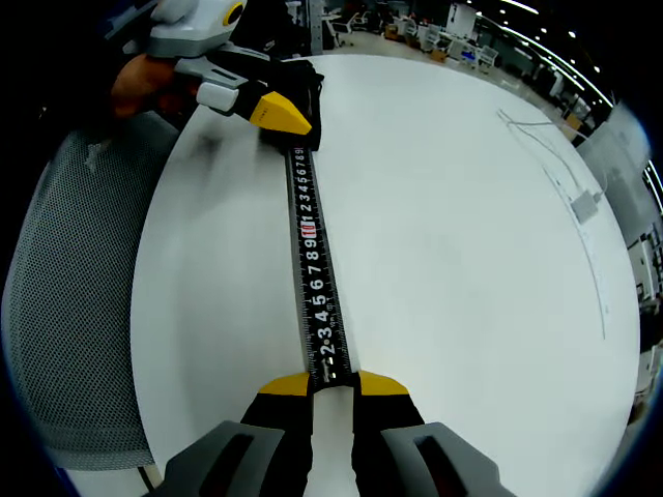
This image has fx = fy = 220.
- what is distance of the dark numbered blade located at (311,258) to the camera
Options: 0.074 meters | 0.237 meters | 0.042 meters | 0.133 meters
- 0.133 meters
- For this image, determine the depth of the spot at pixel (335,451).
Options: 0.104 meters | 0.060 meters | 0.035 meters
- 0.104 meters
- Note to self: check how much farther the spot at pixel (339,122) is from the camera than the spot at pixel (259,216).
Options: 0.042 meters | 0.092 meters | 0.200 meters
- 0.042 meters
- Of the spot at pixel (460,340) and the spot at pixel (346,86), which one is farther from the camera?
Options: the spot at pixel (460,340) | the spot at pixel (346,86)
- the spot at pixel (346,86)
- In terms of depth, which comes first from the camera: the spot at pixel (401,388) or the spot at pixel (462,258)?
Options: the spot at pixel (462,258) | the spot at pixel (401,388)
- the spot at pixel (401,388)
